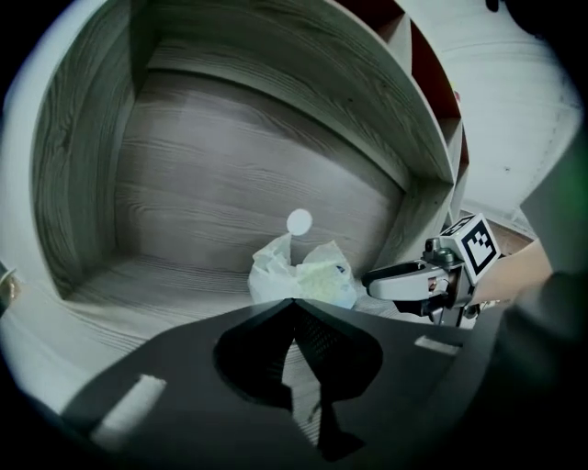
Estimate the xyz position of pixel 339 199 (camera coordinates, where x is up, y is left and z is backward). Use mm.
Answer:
(66, -88, -258)

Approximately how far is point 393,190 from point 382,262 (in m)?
0.21

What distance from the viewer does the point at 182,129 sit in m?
0.12

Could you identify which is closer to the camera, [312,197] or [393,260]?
[312,197]

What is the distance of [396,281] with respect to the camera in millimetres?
147

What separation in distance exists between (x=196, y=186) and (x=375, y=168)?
1.091 ft

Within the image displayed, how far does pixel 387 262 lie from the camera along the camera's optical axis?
0.36 metres

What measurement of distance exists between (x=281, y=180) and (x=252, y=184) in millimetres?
45

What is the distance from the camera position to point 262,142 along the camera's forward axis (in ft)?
0.56

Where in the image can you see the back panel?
[230, 174]

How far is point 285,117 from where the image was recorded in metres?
0.17

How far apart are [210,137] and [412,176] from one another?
46.5 cm

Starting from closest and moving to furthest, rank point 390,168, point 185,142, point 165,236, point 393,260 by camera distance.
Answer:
1. point 185,142
2. point 165,236
3. point 390,168
4. point 393,260

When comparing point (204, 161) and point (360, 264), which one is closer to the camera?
point (204, 161)

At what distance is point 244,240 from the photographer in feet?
0.71

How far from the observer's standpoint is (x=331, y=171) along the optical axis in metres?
0.23

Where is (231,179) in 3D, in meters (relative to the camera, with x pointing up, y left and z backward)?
(0.075, 0.086, -0.177)

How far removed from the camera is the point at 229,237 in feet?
0.67
